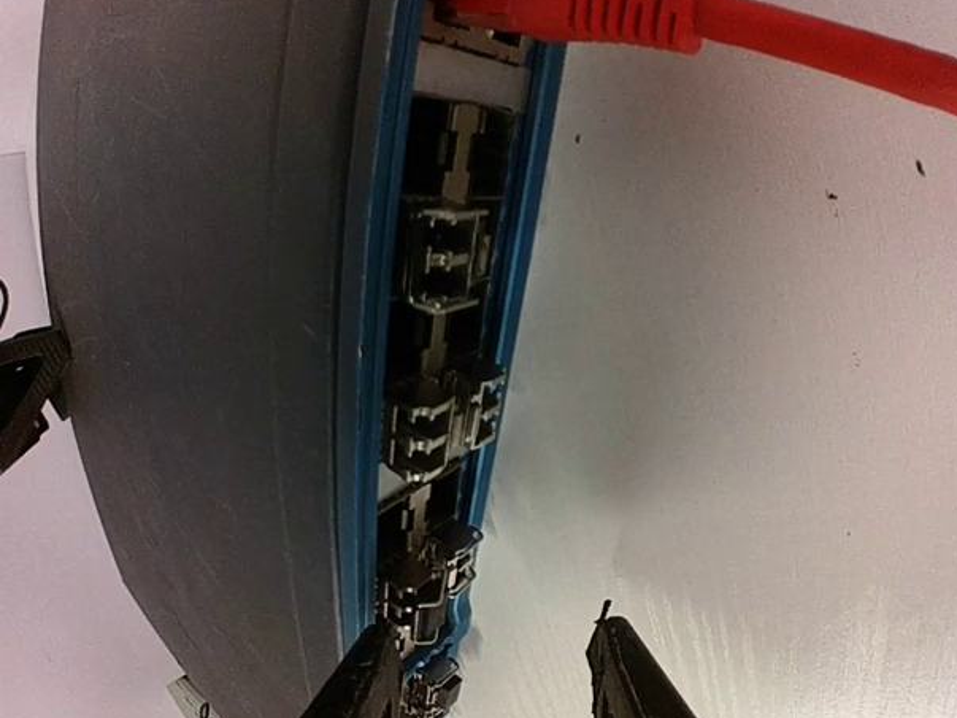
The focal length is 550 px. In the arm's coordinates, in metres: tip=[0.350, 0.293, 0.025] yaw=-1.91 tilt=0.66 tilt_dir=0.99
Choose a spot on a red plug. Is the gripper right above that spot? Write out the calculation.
Red plug: at (572, 13)
Spot straight below the gripper: (571, 570)
Offset right in the picture ≈ 0.014 m
Offset up in the picture ≈ 0.101 m
Picture right, in the arm's axes = (cos(yaw), sin(yaw)) = (cos(-1.91), sin(-1.91)) = (-0.333, -0.943)
Picture up, in the arm's axes = (-sin(yaw), cos(yaw)) = (0.943, -0.333)
Move = offset right × picture right + offset up × picture up = 0.014 × (-0.333, -0.943) + 0.101 × (0.943, -0.333) = (0.091, -0.047) m
New position = tip + move = (0.350, 0.293) + (0.091, -0.047) = (0.441, 0.246) m
Distance to move = √(0.091² + (-0.047)²) = 0.102 m
Lined up (within 0.02 m)? 0.102 ≥ 0.02, so no
